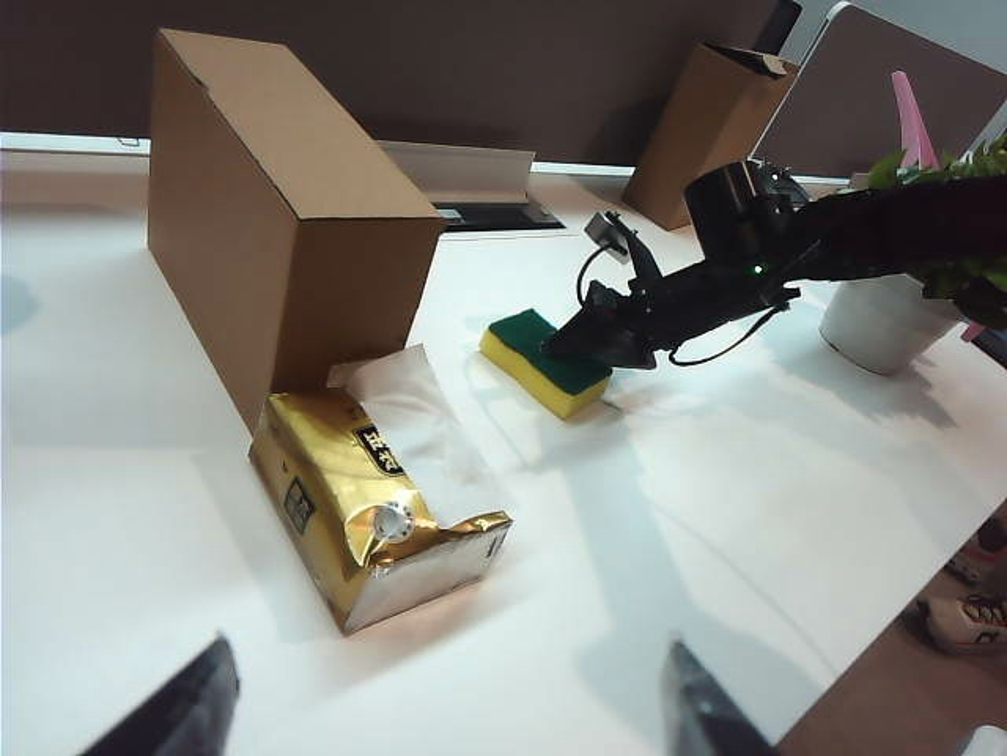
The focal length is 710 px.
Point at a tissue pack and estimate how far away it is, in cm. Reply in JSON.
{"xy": [370, 512], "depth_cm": 37.9}
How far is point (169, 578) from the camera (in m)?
0.38
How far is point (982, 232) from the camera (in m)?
0.44
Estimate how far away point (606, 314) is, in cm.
58.4
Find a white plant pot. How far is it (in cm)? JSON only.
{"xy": [875, 323], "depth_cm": 88.6}
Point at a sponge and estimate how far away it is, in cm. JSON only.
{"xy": [543, 358], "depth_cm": 61.8}
